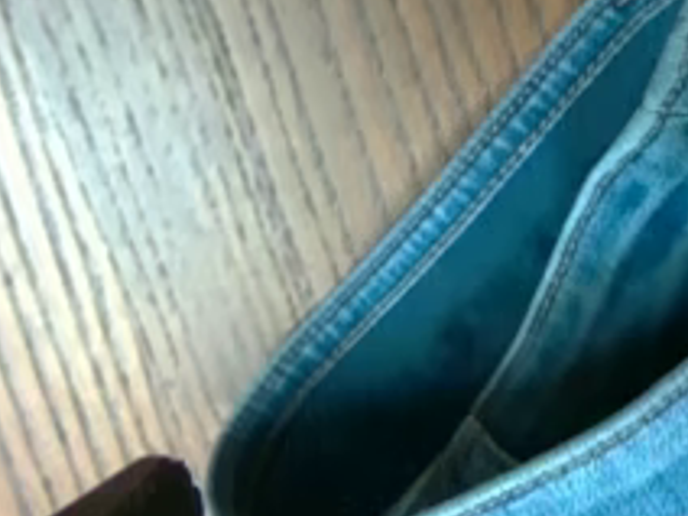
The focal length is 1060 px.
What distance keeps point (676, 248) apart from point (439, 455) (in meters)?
0.063

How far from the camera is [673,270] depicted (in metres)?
0.183

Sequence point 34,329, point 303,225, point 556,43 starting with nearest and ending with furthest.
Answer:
point 556,43 → point 303,225 → point 34,329

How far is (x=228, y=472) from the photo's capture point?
8.76 inches

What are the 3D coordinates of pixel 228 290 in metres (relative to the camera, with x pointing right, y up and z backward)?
(-0.022, -0.006, -0.222)

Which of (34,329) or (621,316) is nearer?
(621,316)

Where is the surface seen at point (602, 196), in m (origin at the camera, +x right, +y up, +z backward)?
(0.046, 0.011, -0.183)

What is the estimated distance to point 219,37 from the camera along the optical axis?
200 mm

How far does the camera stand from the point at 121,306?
0.748 feet

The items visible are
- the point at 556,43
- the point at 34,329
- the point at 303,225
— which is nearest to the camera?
the point at 556,43

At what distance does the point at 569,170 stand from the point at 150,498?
4.71 inches

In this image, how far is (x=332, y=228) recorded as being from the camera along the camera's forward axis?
0.211 m

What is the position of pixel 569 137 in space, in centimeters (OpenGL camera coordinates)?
(4.1, 2.2, -18.9)

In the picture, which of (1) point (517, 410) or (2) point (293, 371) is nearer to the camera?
(1) point (517, 410)

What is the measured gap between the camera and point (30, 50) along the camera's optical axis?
209mm

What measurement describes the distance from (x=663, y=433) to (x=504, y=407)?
5.3 centimetres

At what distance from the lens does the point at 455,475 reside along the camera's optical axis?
0.207m

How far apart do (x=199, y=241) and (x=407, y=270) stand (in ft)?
0.137

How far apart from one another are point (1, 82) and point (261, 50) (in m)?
0.051

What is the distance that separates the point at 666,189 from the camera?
0.589 ft

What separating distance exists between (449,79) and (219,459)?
3.56 inches

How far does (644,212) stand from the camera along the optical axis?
182 millimetres
